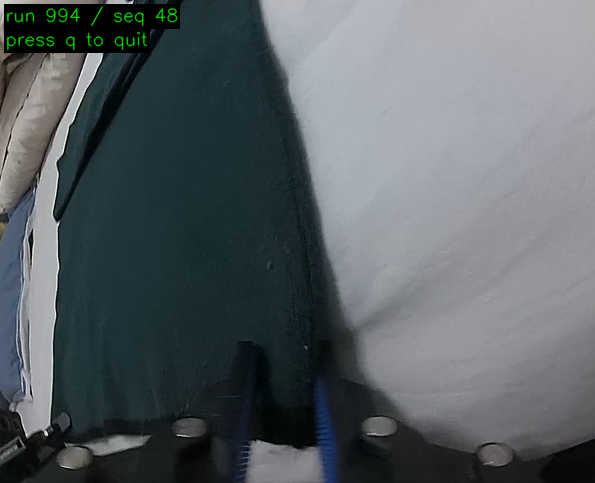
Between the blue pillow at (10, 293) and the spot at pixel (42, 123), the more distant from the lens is the blue pillow at (10, 293).
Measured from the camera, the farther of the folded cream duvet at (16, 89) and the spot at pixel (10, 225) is the spot at pixel (10, 225).
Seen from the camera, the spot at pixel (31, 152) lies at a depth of 98.1 cm.
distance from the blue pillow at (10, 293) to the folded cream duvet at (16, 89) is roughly 68.7 cm
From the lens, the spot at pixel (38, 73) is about 78.7 cm away.
